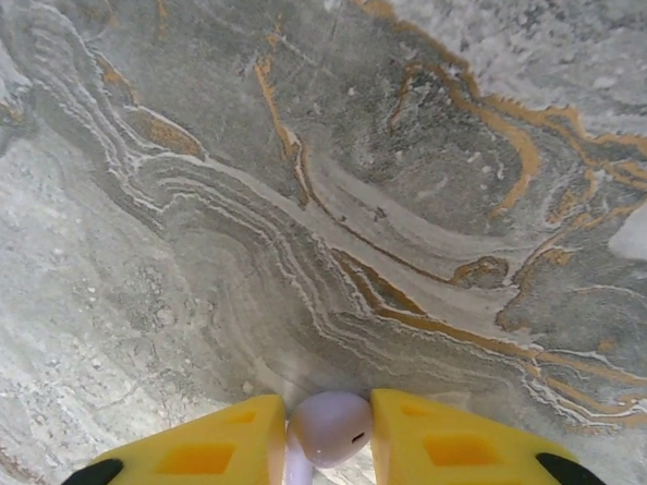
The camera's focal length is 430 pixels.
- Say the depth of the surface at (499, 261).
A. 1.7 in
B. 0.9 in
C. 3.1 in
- C. 3.1 in
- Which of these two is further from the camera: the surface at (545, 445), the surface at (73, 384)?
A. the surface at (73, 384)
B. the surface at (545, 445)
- A. the surface at (73, 384)
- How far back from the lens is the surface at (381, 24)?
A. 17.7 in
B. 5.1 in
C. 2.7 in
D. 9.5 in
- C. 2.7 in
